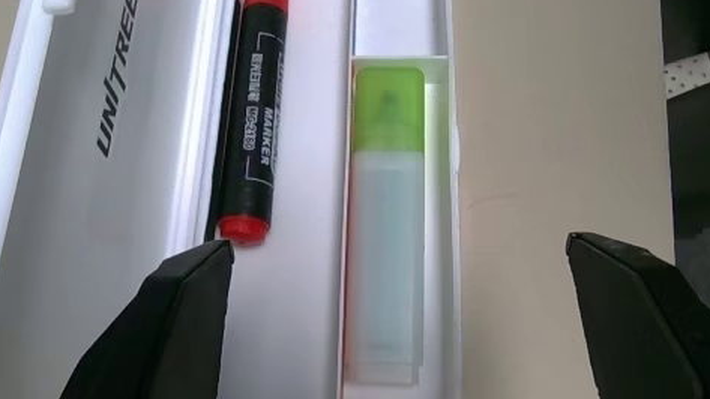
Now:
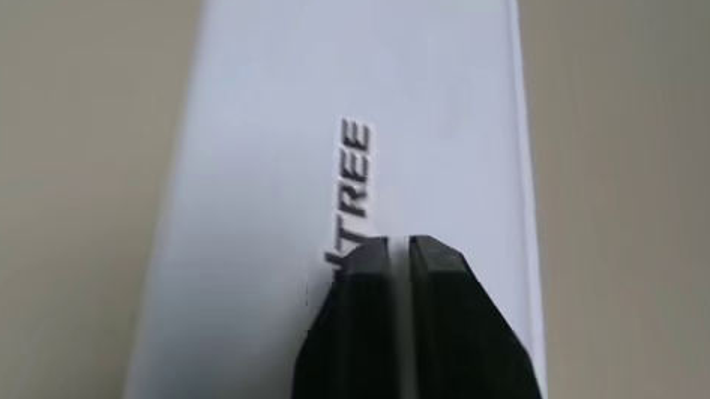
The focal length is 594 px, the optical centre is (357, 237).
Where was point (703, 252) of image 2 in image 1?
[611, 131]
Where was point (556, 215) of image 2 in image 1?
[495, 111]
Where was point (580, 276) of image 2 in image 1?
[513, 154]
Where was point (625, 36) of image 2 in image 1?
out of view
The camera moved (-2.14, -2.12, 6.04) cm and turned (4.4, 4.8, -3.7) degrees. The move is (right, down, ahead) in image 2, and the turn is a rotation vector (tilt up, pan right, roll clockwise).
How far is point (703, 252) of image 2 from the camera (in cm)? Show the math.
In image 1: (611, 131)
Lens distortion: small
Corrected for the turn = (611, 131) rotated by (-4.4, -4.8, 3.7) degrees = (557, 194)
Shift in x = 557 - 703 = -146 px
Pixels from centre = 557 - 357 = 200 px
Depth = (focal length * move right - pixels from centre * move ahead) / shift = (594 * (-2.14) - 200 * 6.04) / (-146) = (-1271.16 - 1208) / (-146) = -2479.16 / (-146) = 17.0 cm
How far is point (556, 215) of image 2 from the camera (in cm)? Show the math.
In image 1: (495, 111)
Lens distortion: small
Corrected for the turn = (495, 111) rotated by (-4.4, -4.8, 3.7) degrees = (448, 167)
Shift in x = 448 - 556 = -108 px
Pixels from centre = 448 - 357 = 91 px
Depth = (focal length * move right - pixels from centre * move ahead) / shift = (594 * (-2.14) - 91 * 6.04) / (-108) = (-1271.16 - 549.64) / (-108) = -1820.8 / (-108) = 16.9 cm
